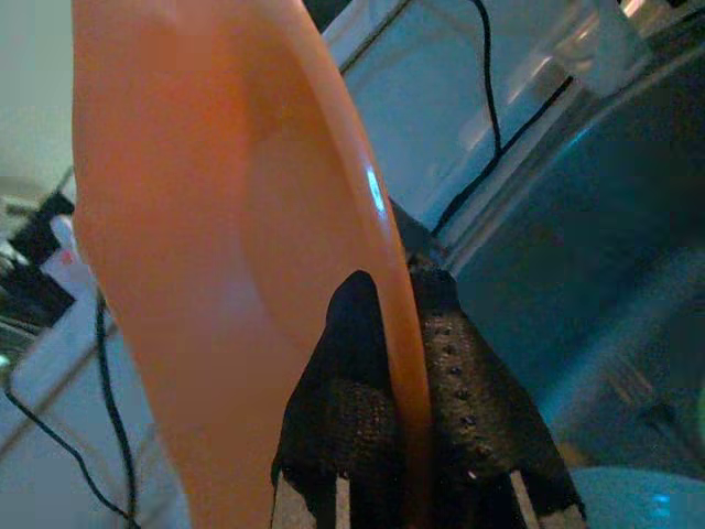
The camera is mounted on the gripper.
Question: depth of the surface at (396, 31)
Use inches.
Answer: Approximately 17.9 in

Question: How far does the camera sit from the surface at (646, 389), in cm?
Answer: Approximately 37.7 cm

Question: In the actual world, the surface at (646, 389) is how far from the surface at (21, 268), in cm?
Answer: Approximately 62.1 cm

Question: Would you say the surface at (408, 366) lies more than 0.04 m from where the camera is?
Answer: Yes

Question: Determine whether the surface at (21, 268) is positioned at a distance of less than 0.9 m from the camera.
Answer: Yes

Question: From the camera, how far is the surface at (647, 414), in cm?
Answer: Approximately 36.2 cm

